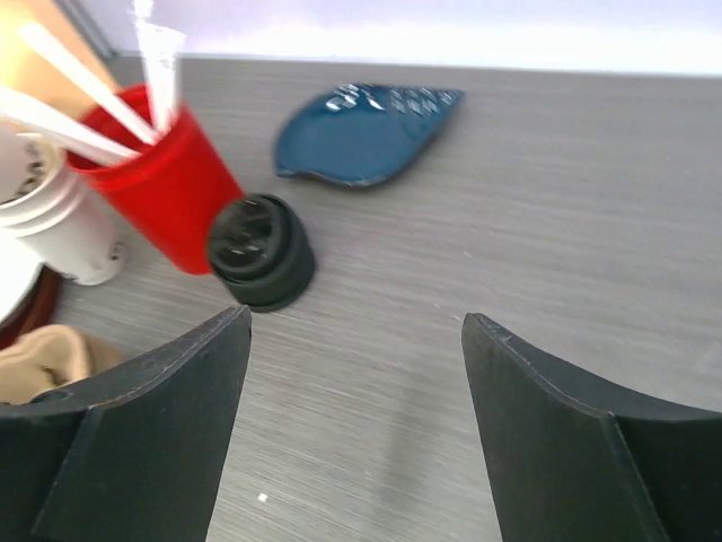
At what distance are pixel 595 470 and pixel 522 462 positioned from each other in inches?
1.23

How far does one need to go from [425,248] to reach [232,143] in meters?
0.302

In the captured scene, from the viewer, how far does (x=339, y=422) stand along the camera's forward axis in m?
0.346

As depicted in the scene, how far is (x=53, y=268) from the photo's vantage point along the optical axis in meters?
0.472

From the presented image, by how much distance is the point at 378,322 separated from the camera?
0.384 metres

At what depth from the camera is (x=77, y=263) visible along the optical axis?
0.434 meters

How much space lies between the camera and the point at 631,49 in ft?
1.596

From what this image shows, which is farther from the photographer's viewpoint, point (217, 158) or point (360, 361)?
point (217, 158)

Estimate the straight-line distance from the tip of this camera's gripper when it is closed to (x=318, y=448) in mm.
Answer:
225

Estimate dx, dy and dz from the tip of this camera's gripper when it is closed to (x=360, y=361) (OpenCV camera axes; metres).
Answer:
(0.001, 0.058, 0.219)

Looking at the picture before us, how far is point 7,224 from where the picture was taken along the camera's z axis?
371 mm

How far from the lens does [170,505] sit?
0.295ft

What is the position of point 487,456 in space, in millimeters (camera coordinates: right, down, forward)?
(35, 51, 121)

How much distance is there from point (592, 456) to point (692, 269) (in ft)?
1.190

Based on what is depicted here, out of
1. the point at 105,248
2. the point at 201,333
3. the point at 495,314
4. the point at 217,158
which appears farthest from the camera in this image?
the point at 105,248

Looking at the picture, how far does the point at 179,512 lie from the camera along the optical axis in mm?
94

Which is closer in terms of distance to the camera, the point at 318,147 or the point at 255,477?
the point at 255,477

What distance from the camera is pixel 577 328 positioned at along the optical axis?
344mm

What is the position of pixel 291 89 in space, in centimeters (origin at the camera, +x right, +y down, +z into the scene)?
(-9.6, -24.4, 59.5)

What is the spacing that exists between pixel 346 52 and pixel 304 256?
14.63 inches

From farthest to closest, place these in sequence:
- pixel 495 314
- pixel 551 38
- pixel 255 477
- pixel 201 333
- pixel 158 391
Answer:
pixel 551 38
pixel 495 314
pixel 255 477
pixel 201 333
pixel 158 391

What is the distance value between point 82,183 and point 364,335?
0.299m

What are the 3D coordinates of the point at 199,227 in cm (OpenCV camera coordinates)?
(-15.0, -3.9, 40.5)

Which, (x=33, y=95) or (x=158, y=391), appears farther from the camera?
(x=33, y=95)

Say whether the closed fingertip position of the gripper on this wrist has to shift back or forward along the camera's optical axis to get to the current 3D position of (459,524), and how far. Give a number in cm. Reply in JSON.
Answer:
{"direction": "forward", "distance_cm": 14.3}

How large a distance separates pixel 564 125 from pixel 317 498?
1.382 ft

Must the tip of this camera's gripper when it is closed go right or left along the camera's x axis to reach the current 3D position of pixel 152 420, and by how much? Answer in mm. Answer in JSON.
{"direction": "left", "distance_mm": 36}
